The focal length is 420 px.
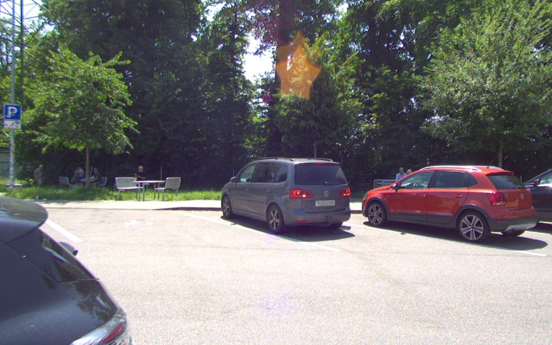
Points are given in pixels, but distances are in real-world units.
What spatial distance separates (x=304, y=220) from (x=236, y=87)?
61.0ft

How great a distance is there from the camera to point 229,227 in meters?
9.78

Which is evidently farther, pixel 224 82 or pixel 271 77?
pixel 271 77

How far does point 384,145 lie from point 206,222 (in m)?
17.3

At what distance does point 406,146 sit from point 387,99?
2.97 m

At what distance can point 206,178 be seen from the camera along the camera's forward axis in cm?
2870

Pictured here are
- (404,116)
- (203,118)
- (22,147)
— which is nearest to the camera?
(404,116)

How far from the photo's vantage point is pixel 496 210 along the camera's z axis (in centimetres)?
808

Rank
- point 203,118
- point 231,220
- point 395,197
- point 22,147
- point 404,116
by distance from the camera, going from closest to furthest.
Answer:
point 395,197
point 231,220
point 404,116
point 203,118
point 22,147

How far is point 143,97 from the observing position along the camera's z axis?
2701 centimetres

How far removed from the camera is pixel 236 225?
10134 millimetres

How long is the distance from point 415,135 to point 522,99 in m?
7.75

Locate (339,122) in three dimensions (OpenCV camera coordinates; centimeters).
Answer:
(271, -207, 1808)

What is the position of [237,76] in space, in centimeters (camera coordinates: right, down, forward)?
(-247, -585, 2658)

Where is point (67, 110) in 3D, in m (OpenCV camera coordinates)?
(-8.29, -2.36, 16.54)

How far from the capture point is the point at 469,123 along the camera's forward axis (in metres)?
17.3

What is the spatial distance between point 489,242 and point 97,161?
2760 centimetres

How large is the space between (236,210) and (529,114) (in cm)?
1221

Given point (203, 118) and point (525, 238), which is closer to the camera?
point (525, 238)

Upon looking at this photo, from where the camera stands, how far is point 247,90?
26.0 metres

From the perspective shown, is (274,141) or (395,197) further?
(274,141)

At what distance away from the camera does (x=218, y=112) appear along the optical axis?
27.9 m

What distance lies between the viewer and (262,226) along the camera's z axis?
32.3 feet
